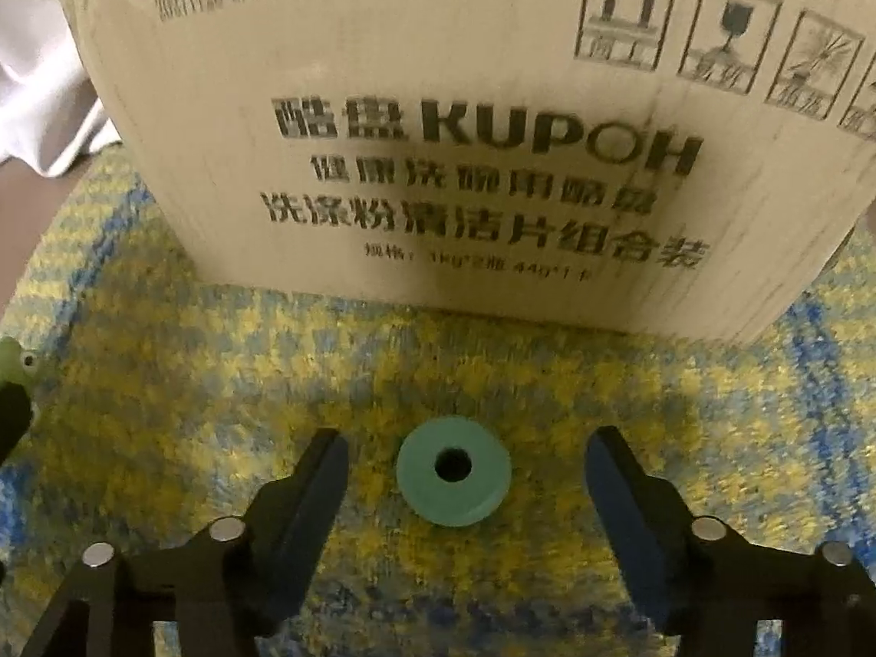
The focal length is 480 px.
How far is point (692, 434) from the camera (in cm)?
15.0
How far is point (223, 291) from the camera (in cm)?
18.6
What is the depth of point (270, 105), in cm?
10.2
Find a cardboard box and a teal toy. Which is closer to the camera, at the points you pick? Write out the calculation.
Cardboard box: pixel (503, 82), depth ~ 9.1 cm
Teal toy: pixel (452, 470), depth ~ 14.1 cm
Compare the depths: 9.1 < 14.1
Closer to the camera: cardboard box
